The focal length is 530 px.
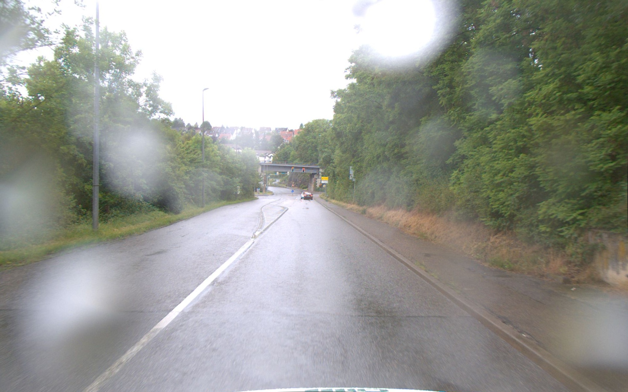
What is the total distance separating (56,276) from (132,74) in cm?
1624

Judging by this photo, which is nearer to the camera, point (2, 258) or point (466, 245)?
point (2, 258)

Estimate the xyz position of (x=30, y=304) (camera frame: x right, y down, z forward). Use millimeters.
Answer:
(-3850, 1423, 7055)

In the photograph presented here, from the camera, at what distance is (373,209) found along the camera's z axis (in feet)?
121

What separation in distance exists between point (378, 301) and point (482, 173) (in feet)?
26.7

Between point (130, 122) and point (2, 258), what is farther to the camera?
point (130, 122)

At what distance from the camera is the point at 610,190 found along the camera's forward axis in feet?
32.3

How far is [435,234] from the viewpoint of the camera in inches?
731

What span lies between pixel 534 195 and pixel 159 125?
55.4ft

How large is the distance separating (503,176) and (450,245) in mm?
3440

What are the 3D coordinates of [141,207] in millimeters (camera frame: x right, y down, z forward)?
(-10271, 803, 30496)

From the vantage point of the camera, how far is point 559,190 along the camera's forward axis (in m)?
10.5

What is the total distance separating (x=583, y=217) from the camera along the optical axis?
9.97 m

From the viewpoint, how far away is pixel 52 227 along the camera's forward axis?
15997 mm

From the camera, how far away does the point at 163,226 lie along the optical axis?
23.3m

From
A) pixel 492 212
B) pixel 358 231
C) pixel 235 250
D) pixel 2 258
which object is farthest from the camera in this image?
pixel 358 231

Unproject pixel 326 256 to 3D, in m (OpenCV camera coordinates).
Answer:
(0.17, 1.44, 12.52)

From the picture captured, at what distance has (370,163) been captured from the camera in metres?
39.1

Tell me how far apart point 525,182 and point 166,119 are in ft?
60.2

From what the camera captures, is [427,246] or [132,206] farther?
[132,206]

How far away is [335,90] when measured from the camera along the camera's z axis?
104ft

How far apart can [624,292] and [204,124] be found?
41832 millimetres

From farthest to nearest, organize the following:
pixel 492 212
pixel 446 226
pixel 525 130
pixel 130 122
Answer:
pixel 130 122, pixel 446 226, pixel 492 212, pixel 525 130
